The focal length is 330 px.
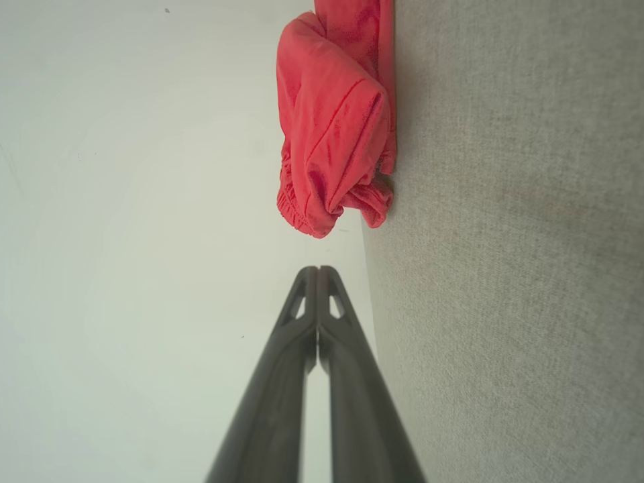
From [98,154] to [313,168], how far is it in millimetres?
432

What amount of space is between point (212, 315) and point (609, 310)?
610mm

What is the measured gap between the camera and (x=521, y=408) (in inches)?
5.58

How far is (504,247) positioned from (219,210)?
46.7 centimetres

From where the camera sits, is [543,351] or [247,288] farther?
[247,288]

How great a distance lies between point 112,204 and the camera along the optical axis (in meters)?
0.514

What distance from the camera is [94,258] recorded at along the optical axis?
550 millimetres

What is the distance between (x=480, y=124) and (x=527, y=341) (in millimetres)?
95

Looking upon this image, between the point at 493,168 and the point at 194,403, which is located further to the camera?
the point at 194,403

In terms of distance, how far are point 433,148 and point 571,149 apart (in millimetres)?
87

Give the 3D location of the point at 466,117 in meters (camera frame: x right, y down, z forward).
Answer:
(0.068, -0.058, 0.151)

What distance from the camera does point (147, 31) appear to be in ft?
1.383

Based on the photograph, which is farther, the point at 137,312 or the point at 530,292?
the point at 137,312

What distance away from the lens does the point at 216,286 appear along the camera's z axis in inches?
23.40

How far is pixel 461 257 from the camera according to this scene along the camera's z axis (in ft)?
0.566

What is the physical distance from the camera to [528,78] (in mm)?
114

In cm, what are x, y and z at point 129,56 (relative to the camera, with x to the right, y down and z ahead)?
(-25.4, -24.4, 43.2)

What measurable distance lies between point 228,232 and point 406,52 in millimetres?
421

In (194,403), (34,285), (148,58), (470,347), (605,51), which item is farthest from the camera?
(194,403)

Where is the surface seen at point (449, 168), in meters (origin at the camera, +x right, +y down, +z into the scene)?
(0.067, -0.039, 0.172)

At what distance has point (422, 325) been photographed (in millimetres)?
237

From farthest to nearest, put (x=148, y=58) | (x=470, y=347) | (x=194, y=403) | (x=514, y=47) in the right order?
1. (x=194, y=403)
2. (x=148, y=58)
3. (x=470, y=347)
4. (x=514, y=47)

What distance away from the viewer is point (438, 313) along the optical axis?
206mm
